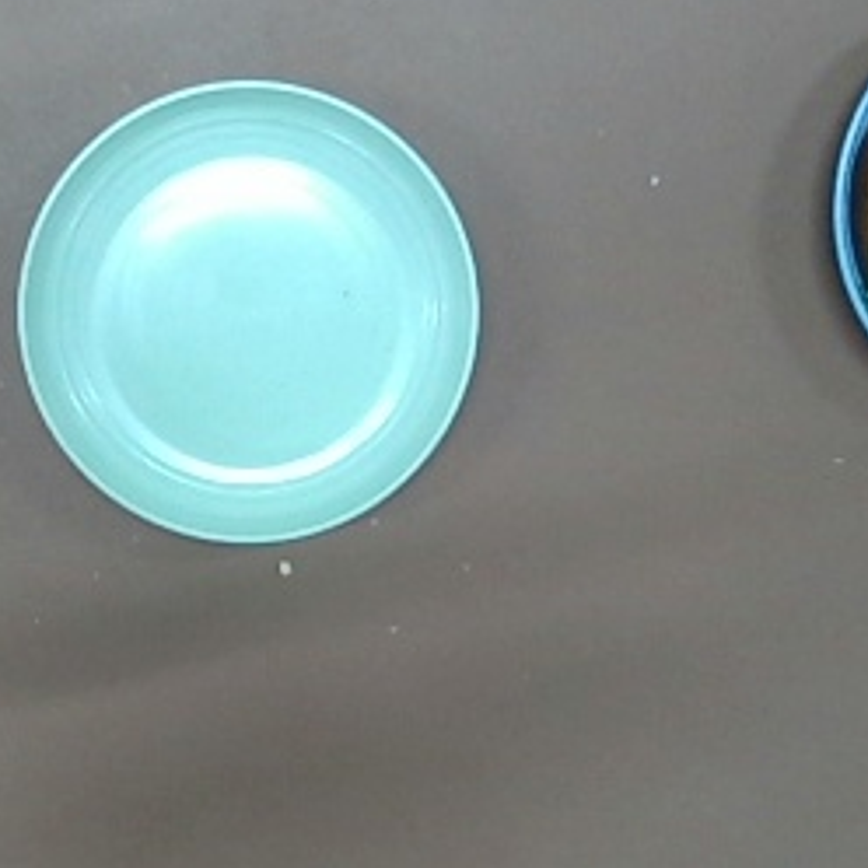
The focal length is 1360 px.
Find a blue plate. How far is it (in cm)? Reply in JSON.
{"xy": [246, 288], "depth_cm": 59.8}
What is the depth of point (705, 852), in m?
0.649
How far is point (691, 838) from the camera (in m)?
0.647
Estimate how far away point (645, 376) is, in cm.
61.5
